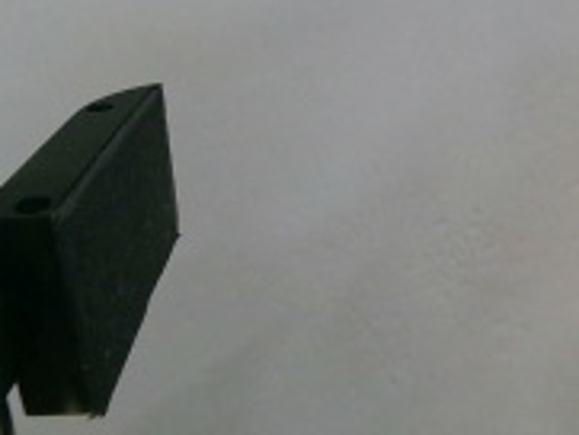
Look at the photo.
farther-by pixel (91, 36) vs pixel (401, 308):
3 centimetres.
pixel (295, 203) camera distance:
17 centimetres.
pixel (155, 308) depth from viewpoint:
16 centimetres.
line length pixel (295, 203) to pixel (401, 308):
4 centimetres.
pixel (155, 308)–pixel (526, 315) distance:
9 centimetres.
